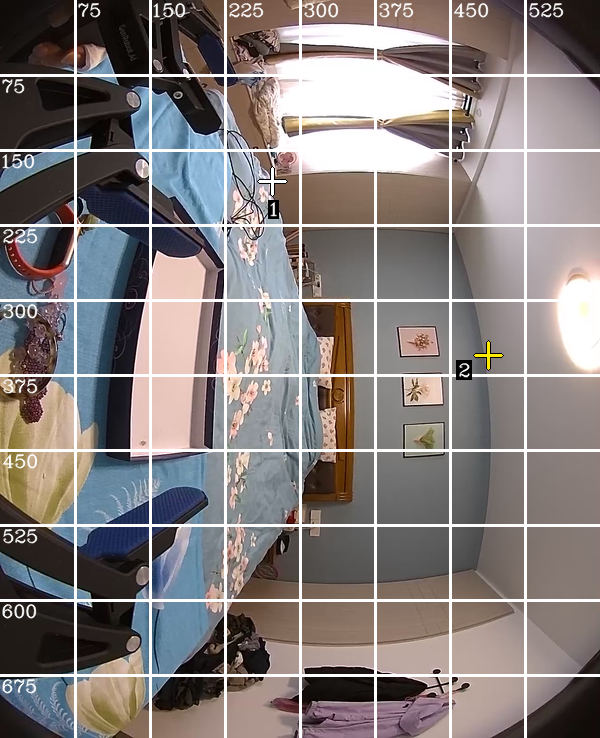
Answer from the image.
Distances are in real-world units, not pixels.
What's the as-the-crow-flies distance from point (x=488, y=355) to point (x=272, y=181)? Roughly 2.64 m
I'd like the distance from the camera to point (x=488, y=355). Roughly 2.18 m
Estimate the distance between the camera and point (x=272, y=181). Roughly 2.24 m
